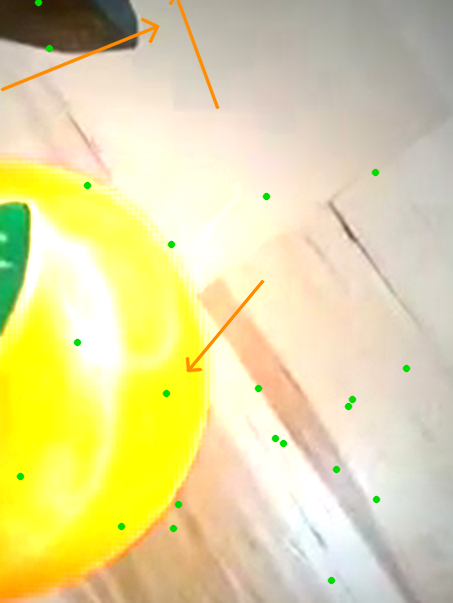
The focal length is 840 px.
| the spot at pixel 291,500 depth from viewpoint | 11.8 cm |
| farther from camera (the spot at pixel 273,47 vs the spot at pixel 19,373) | the spot at pixel 273,47 |
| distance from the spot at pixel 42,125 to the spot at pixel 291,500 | 6.4 cm |
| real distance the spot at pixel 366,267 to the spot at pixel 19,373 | 5.4 cm |
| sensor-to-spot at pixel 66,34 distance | 10.0 cm |
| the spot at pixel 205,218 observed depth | 11.8 cm |
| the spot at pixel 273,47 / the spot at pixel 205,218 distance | 2.5 cm |
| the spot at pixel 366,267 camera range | 11.5 cm |
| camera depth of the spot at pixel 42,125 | 12.0 cm |
